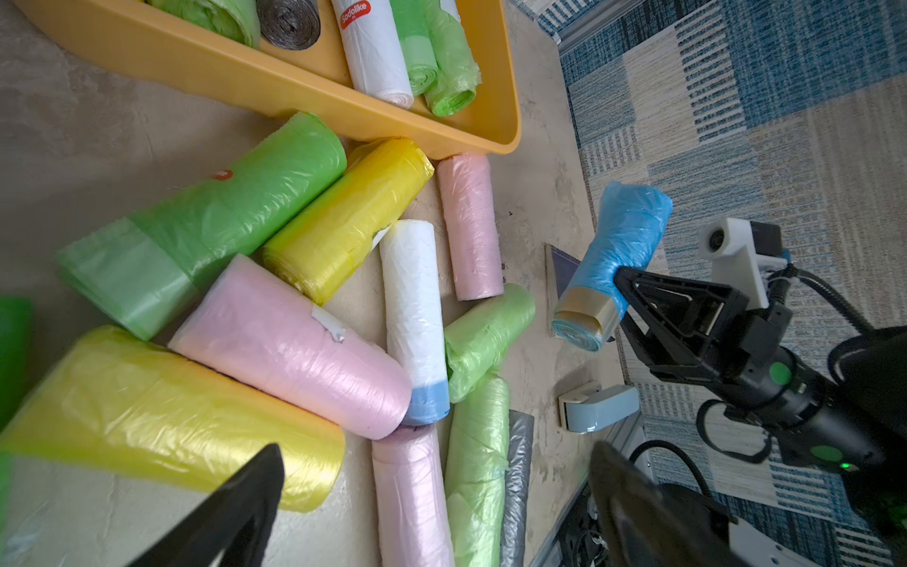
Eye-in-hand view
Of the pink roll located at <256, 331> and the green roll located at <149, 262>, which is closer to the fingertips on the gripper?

the pink roll

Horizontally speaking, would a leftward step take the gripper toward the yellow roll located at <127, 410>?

yes

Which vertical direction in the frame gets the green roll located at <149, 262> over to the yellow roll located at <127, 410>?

down

